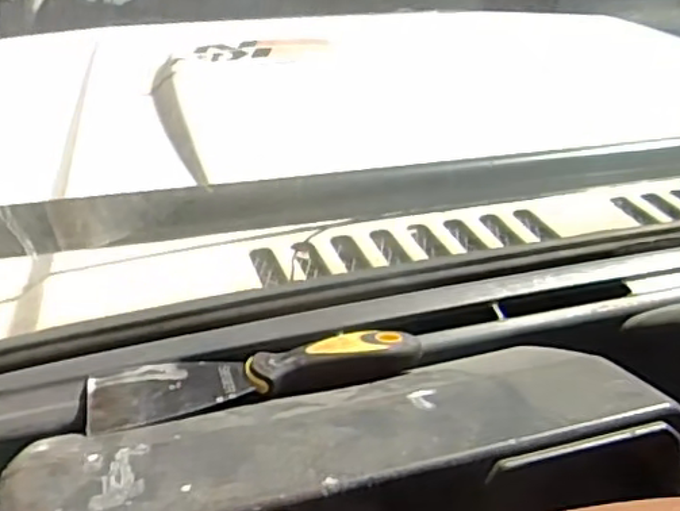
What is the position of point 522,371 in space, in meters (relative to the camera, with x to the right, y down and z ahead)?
(0.108, 0.068, 0.462)

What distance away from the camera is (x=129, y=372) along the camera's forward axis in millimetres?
495

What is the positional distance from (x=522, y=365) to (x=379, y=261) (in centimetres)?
27.5

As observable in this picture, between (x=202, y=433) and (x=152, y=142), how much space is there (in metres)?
0.635

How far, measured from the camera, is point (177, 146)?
3.111ft

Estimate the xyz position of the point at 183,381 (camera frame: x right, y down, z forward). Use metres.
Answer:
(-0.096, 0.078, 0.481)

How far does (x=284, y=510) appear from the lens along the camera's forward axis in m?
0.340

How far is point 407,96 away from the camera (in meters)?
1.121

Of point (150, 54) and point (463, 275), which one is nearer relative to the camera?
point (463, 275)

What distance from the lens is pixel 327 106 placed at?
41.87 inches

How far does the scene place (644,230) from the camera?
0.714m

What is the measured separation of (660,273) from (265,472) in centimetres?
39.5

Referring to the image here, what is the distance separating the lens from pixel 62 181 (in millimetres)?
881

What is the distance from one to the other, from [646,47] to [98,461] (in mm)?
1295

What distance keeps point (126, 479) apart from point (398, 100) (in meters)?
0.825

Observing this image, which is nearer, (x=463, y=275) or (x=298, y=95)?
(x=463, y=275)

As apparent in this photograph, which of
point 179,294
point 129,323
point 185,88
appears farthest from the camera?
point 185,88

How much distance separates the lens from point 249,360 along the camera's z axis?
491 millimetres

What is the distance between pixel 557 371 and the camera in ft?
1.510

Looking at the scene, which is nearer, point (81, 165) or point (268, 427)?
point (268, 427)

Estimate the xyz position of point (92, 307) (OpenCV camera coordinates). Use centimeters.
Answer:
(-21.2, 4.5, 67.2)

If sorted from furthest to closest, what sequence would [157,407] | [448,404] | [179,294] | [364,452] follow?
1. [179,294]
2. [157,407]
3. [448,404]
4. [364,452]

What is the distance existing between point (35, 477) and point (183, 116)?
2.221 feet
